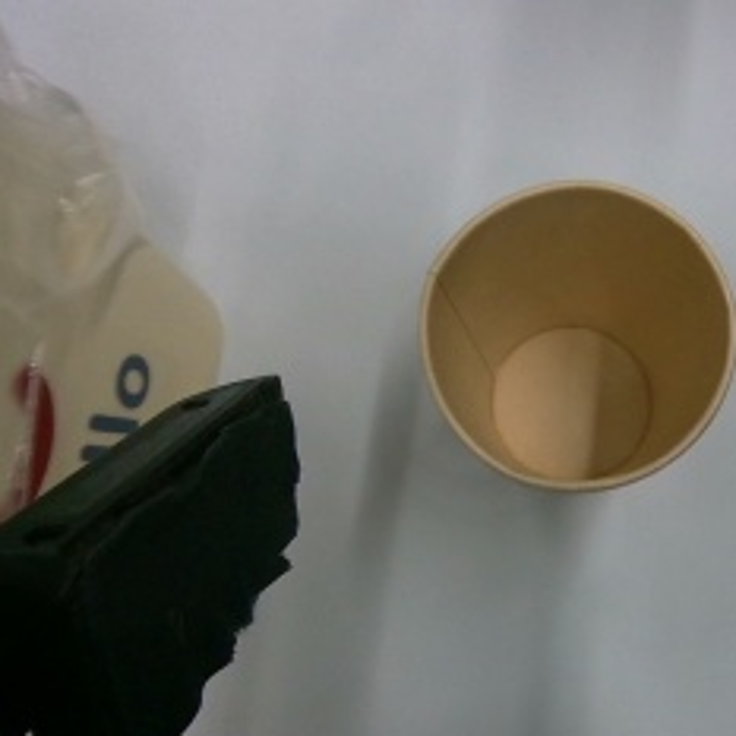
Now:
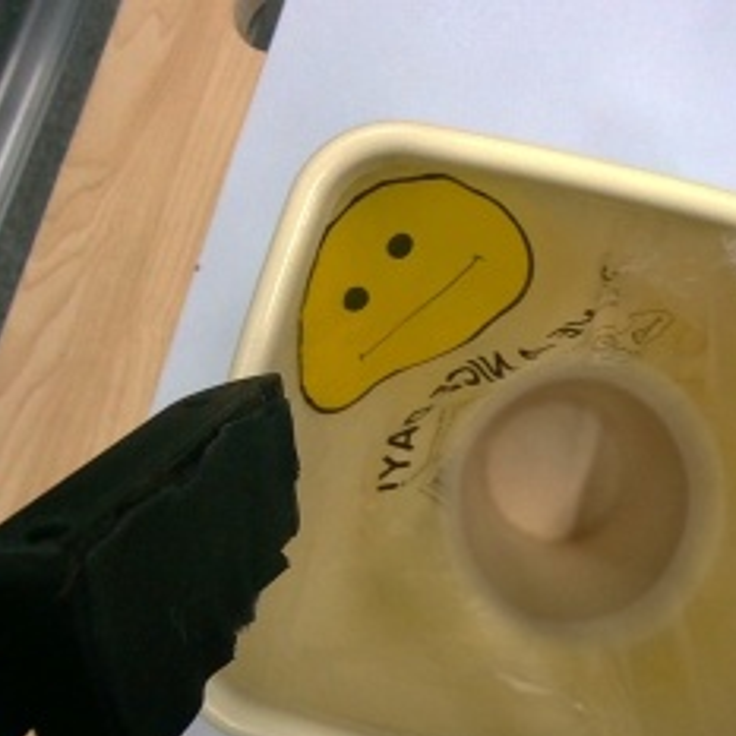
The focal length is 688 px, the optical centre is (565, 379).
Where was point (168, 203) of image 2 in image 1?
out of view
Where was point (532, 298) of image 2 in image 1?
out of view
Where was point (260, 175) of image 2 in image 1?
out of view
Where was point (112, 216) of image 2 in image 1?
out of view
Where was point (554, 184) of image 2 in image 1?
out of view
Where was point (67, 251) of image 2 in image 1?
out of view
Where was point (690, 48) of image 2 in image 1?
out of view
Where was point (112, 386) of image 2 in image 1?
out of view
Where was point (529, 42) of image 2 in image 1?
out of view
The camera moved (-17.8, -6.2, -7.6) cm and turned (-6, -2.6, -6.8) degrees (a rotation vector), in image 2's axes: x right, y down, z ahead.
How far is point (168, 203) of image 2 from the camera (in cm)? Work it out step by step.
Same point in image 1: out of view, so can't triangulate
Depth ≈ 35.0 cm
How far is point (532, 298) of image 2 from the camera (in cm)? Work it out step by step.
Same point in image 1: out of view, so can't triangulate
Depth ≈ 22.8 cm
